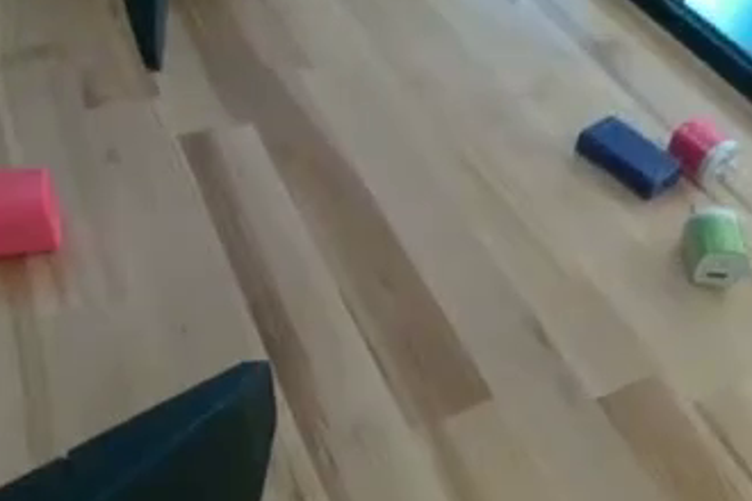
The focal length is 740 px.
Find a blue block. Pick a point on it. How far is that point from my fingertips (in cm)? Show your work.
Where the fingertips would meet: at (548, 382), depth ≈ 10.9 cm
Blue block: at (614, 146), depth ≈ 47.0 cm
Ahead = object depth − fingertip depth = 47.0 − 10.9 = 36.1 cm
Right of the fingertips ≈ 7.6 cm
Down from the fingertips ≈ -8.8 cm
Distance = √(ahead² + right² + down²) = √(36.1² + 7.6² + (-8.8)²) = 37.9 cm
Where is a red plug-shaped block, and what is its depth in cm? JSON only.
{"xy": [1, 199], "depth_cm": 33.3}
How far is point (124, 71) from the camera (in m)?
0.464
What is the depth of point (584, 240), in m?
0.429
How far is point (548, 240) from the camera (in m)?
0.424
